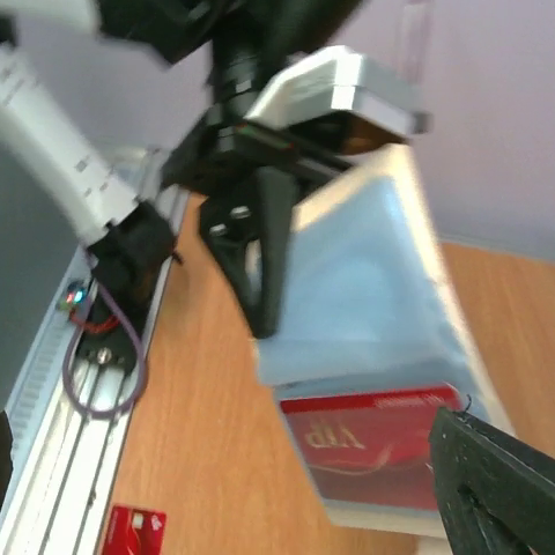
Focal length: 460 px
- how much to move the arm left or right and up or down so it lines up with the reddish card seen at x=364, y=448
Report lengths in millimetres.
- right 65 mm / down 86 mm
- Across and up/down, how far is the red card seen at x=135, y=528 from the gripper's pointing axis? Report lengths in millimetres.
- left 80 mm / down 336 mm
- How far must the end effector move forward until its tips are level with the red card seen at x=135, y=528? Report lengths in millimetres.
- roughly 211 mm
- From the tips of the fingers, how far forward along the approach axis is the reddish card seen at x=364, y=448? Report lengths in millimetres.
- roughly 78 mm
